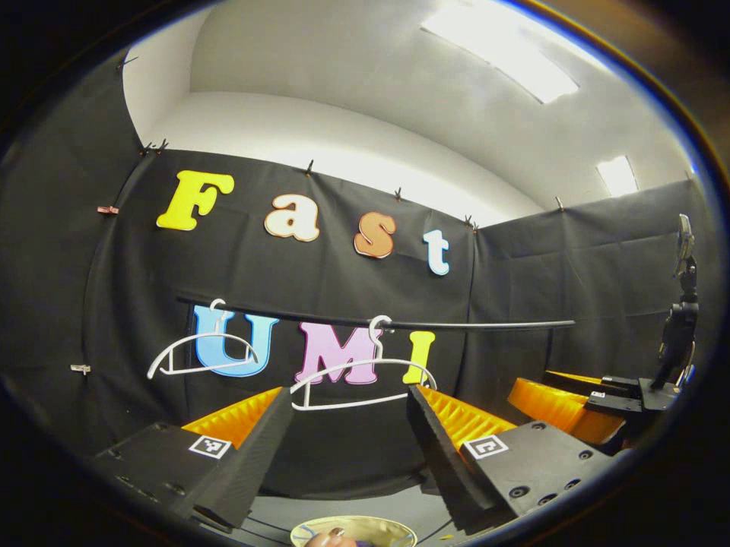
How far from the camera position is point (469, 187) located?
170.9 cm

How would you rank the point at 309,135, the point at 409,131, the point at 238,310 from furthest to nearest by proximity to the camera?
1. the point at 409,131
2. the point at 309,135
3. the point at 238,310

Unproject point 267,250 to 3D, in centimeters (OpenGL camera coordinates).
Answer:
(-36.7, 10.1, -85.8)

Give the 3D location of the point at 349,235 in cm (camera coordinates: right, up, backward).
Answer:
(-6.5, 18.6, -102.3)

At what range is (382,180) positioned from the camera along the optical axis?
131.2cm

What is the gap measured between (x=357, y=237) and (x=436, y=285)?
0.46m

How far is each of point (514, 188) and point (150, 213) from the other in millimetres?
2965

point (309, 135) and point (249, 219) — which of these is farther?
point (309, 135)

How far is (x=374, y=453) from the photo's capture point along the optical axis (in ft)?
2.82

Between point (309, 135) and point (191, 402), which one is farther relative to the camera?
point (309, 135)

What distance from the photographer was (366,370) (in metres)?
0.94

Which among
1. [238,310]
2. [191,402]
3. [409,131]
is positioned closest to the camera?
[238,310]

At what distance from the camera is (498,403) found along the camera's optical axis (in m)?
0.87

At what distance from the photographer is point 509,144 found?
5.328 ft

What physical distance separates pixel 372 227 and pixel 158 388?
3.962 ft

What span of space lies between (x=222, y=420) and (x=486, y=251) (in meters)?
1.38

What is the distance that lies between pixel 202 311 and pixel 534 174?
287.5 centimetres

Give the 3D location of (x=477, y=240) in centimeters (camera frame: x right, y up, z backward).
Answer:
(66.5, 22.2, -132.0)

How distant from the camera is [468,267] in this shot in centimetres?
126.2

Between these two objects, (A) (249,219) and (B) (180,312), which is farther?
(A) (249,219)

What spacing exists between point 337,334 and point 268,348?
26.5cm

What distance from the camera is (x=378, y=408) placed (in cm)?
93.3

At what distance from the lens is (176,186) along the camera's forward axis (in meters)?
0.73
